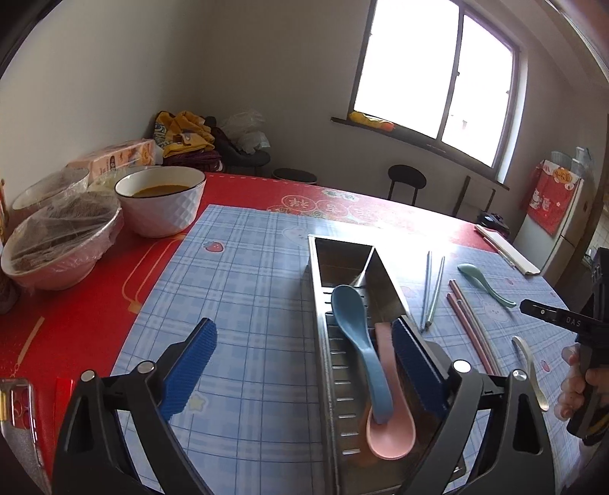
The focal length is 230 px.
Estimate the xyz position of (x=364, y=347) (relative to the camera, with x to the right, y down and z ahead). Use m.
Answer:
(0.054, 0.083, 0.189)

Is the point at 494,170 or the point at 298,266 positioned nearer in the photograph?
the point at 298,266

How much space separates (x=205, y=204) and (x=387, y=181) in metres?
1.19

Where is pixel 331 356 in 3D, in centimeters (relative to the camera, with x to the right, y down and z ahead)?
(2.6, 9.4, 19.7)

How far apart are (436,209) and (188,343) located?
170.2 cm

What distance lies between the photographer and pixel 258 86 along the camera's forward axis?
3.251 feet

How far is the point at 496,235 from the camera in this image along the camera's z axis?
0.64 metres

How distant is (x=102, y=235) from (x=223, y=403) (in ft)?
0.67

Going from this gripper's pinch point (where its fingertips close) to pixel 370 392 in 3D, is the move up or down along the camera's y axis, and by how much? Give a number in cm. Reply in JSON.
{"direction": "down", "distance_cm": 7.4}

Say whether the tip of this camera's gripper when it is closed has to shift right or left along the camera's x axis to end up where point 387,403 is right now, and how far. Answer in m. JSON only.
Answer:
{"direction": "right", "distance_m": 0.066}

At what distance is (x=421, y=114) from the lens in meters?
1.21

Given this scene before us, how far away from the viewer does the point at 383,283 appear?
259 millimetres

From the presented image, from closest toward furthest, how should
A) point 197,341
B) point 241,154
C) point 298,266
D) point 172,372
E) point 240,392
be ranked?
point 172,372 → point 197,341 → point 240,392 → point 298,266 → point 241,154

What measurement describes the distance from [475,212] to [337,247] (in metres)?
1.76

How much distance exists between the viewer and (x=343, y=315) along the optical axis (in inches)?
8.95

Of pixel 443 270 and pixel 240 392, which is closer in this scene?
pixel 240 392

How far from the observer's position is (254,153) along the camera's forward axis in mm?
991

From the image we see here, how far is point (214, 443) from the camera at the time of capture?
0.11m

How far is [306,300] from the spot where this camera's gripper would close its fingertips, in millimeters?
125

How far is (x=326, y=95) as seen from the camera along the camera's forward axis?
1.04 metres

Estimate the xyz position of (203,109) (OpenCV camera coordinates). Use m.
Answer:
(-0.536, -0.779, 1.016)

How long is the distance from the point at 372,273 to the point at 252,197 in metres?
0.30

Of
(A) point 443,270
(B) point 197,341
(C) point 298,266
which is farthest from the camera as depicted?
(A) point 443,270

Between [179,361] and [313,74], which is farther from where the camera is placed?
[313,74]

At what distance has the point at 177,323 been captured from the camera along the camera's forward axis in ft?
0.63

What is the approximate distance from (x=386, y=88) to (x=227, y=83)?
3.083 feet

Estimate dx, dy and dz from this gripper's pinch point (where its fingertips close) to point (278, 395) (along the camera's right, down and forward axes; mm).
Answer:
(-19, 76, 28)
